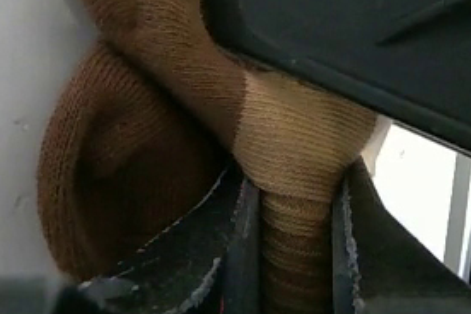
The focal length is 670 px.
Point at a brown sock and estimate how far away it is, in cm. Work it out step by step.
Location: (128, 161)
Opposite edges: (45, 137), (359, 154)
Size in pixels = sqrt((359 - 45)^2 + (154 - 137)^2) = 314 px
Real size: about 5.7 cm
Depth = focal length * real size / size in pixels = 670 * 5.7 / 314 = 12.2 cm
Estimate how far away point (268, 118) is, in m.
0.118
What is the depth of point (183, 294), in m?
0.071
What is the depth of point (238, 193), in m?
0.113
